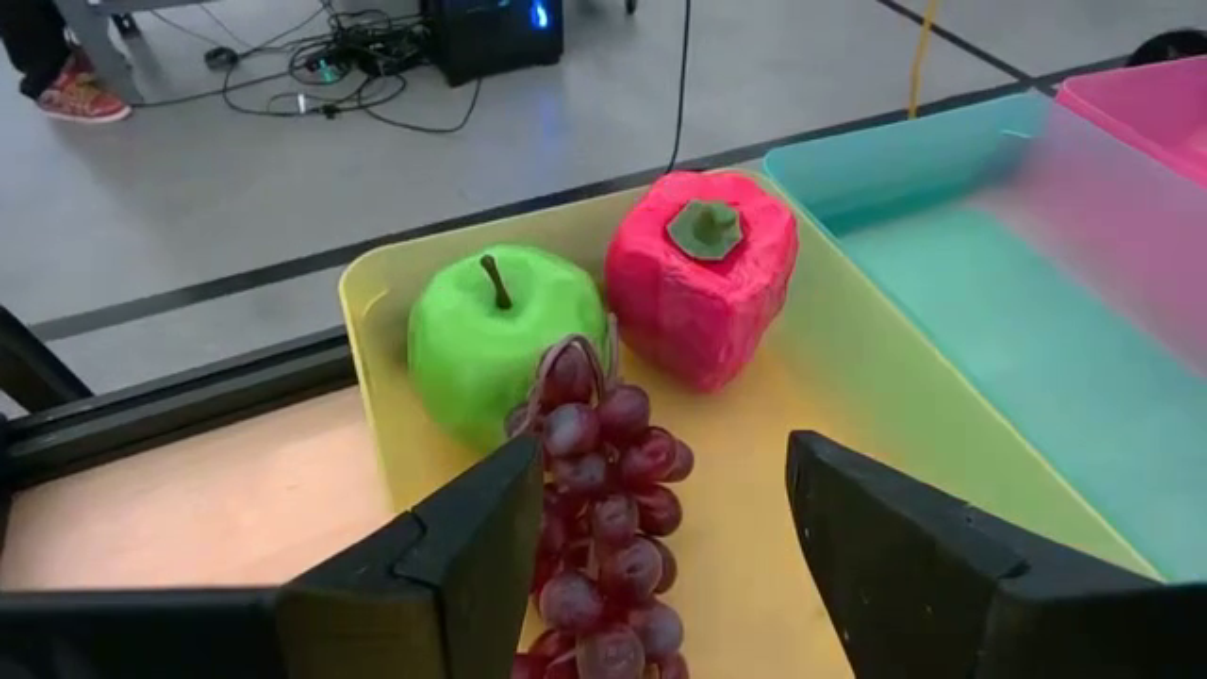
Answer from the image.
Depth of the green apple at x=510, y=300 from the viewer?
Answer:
20.8 centimeters
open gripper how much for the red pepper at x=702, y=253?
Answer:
6.9 centimeters
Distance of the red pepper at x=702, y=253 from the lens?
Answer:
22.5 centimeters
